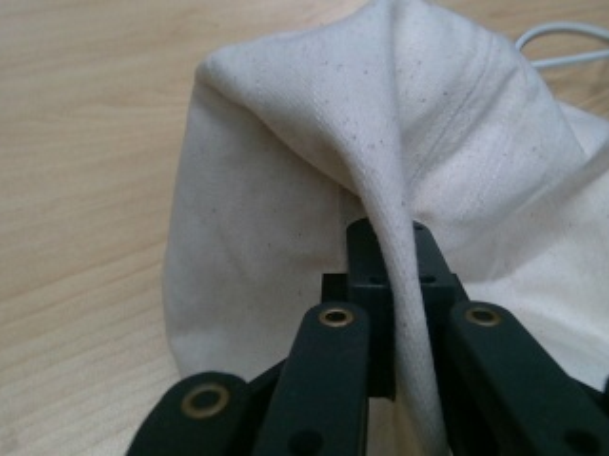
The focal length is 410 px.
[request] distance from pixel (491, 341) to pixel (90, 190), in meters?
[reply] My estimate is 0.212 m.
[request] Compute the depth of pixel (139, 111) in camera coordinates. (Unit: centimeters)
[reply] I'd say 24.8 cm.
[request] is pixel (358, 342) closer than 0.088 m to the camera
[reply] Yes.
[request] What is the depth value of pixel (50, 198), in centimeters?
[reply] 21.6 cm, roughly.
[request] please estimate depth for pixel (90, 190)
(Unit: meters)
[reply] 0.219 m or so.
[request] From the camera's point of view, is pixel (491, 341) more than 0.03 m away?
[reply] Yes.
